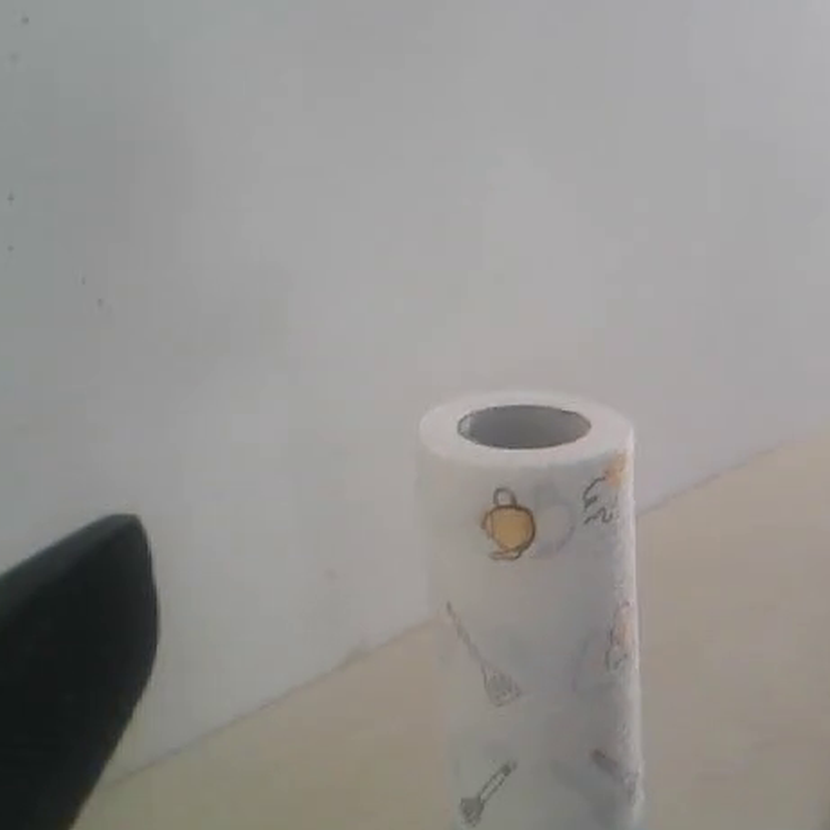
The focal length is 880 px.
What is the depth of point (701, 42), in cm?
71.6
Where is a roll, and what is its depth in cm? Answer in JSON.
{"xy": [524, 472], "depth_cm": 28.7}
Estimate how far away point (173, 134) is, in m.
0.472
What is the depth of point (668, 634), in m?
0.629
